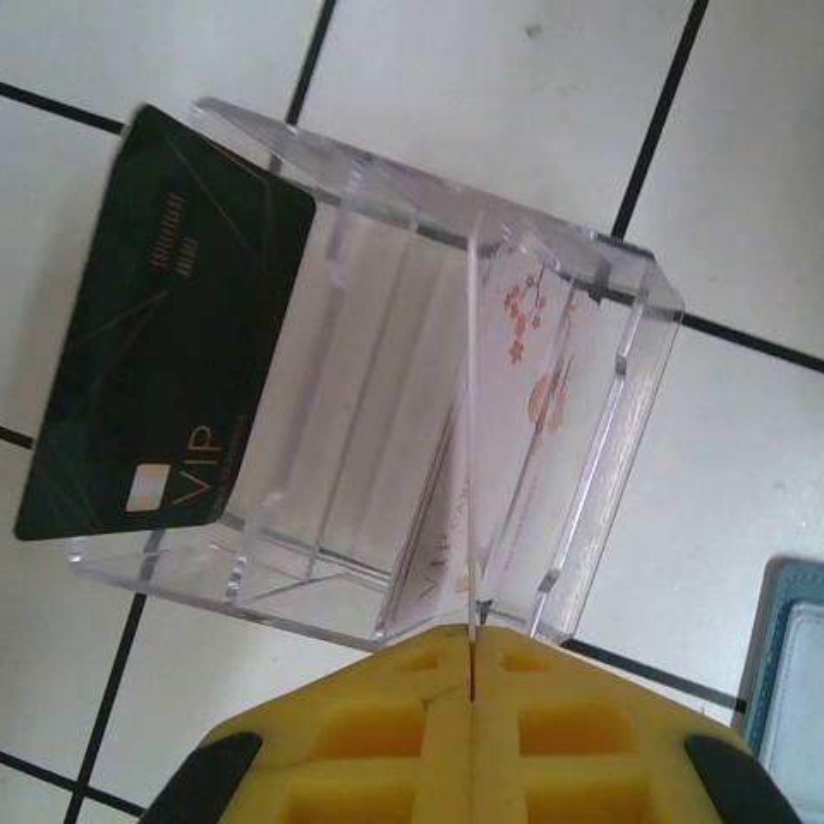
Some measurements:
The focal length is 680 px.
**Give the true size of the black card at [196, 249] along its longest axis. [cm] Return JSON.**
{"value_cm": 8.3}

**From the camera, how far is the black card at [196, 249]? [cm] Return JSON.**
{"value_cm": 13.7}

